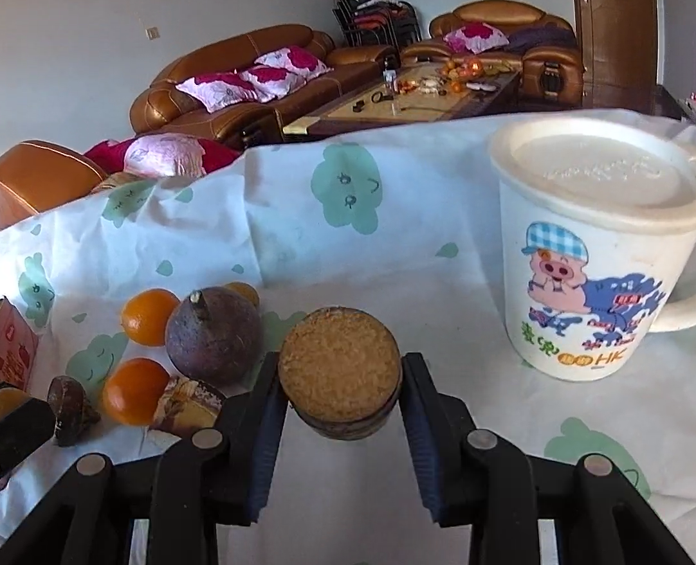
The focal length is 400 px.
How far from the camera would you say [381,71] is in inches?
116.68

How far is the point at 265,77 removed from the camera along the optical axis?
236.2 centimetres

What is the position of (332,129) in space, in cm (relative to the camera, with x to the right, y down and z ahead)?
(-5.9, -60.8, 149.2)

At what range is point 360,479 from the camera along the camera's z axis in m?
0.15

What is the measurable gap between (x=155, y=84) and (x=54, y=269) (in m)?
2.57

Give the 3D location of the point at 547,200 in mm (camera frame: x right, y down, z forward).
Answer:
(63, -25, 110)

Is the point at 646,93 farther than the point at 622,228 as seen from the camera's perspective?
Yes

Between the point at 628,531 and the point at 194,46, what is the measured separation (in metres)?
3.29

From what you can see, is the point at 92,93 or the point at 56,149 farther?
the point at 92,93

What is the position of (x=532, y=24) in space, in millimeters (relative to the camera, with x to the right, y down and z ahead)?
(1657, -2254, 2659)

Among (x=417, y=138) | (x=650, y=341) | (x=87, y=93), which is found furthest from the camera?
(x=87, y=93)

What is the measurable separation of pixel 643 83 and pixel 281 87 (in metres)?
3.53

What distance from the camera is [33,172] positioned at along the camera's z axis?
0.95m

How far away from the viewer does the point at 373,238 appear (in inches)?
9.54

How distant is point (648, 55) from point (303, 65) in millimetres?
3376

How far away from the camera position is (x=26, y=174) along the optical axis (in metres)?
0.94

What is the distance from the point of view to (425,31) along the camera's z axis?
137.90 inches

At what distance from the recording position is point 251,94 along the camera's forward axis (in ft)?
7.19

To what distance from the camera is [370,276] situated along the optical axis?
0.786 feet

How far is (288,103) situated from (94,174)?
1.48 meters

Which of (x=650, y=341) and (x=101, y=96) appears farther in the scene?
(x=101, y=96)

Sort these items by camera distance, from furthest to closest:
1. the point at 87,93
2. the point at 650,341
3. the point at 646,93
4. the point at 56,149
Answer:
the point at 646,93
the point at 87,93
the point at 56,149
the point at 650,341

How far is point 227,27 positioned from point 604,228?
3448mm
